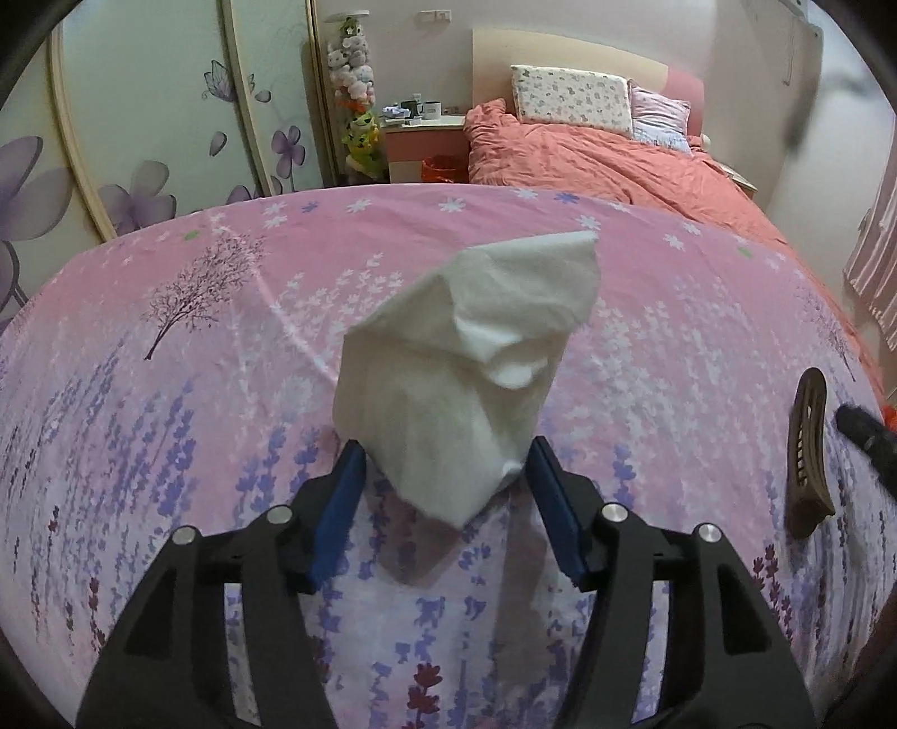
Operator: Which is the closer of the two, the nightstand at x=409, y=145 or the white tissue?
Robot: white tissue
Operator: The white tissue width? (in cm) Number only.
Robot: 5.9
